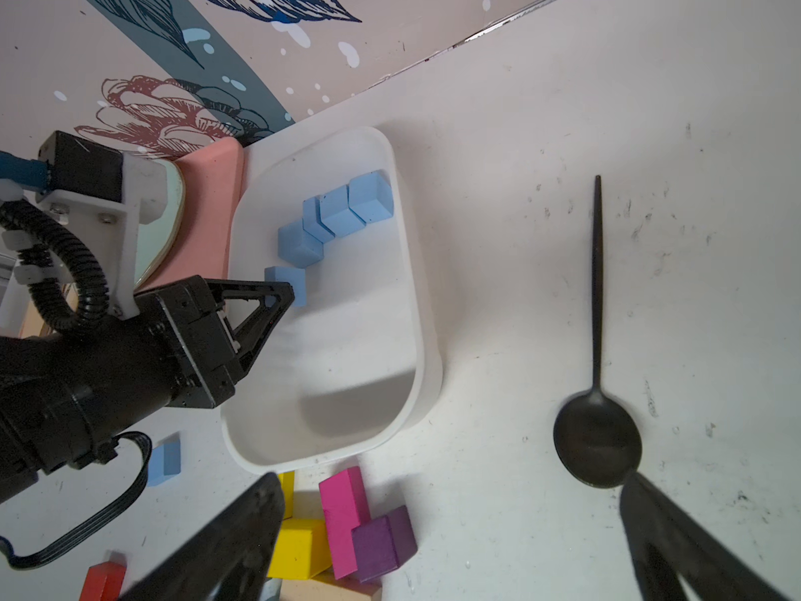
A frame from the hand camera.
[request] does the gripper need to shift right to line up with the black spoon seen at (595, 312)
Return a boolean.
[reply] true
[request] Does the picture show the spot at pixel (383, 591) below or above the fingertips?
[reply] The spot at pixel (383, 591) appears below the fingertips in the picture.
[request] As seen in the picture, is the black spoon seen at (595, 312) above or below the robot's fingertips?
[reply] The black spoon seen at (595, 312) appears above the robot's fingertips in the picture.
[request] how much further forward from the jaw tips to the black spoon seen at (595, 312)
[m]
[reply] About 0.15 metres, forward only.
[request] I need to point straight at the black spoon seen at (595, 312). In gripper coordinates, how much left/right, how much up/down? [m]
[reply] Move the gripper 0.10 metres right and 0.03 metres down.
